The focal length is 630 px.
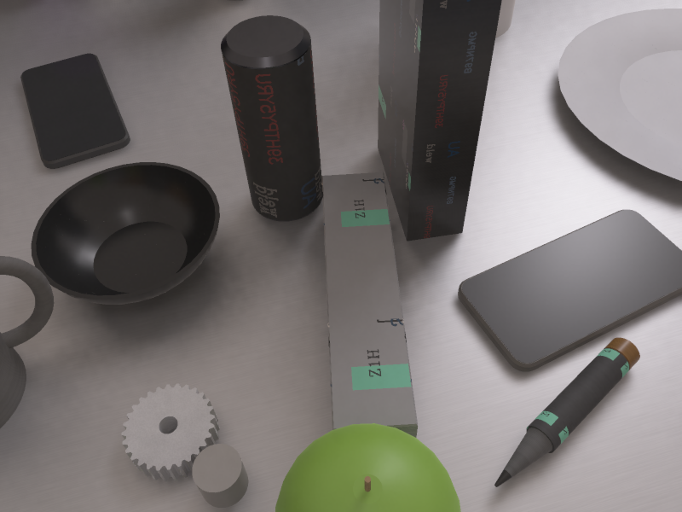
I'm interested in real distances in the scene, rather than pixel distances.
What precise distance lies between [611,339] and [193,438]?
0.252 metres

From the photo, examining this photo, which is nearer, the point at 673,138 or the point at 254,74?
the point at 254,74

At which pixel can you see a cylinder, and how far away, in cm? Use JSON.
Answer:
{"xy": [220, 475], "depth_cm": 31.4}

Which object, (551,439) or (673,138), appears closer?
(551,439)

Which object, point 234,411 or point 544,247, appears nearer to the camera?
point 234,411

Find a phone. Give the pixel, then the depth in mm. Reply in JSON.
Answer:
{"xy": [72, 111], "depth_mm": 534}

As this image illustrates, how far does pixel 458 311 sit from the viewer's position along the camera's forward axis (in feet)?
1.311

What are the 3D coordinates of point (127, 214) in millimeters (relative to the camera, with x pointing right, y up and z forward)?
(-154, 30, 453)

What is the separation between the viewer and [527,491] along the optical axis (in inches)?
12.83

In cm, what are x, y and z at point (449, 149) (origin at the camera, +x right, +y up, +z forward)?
(6.5, 6.4, 37.9)

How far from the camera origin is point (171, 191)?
45.1 centimetres

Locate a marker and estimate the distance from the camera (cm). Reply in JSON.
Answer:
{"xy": [572, 405], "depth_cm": 33.7}

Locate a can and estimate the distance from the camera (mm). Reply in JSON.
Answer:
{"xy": [275, 114], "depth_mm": 378}

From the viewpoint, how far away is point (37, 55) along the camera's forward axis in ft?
1.992

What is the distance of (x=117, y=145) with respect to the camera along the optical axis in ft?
1.666

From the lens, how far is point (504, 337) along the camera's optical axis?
0.376 meters

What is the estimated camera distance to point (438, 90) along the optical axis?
0.345 m

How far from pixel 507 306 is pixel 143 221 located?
10.23 inches

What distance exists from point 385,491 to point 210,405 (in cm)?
13.5

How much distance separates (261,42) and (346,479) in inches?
9.58

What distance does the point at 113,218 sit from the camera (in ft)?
1.477
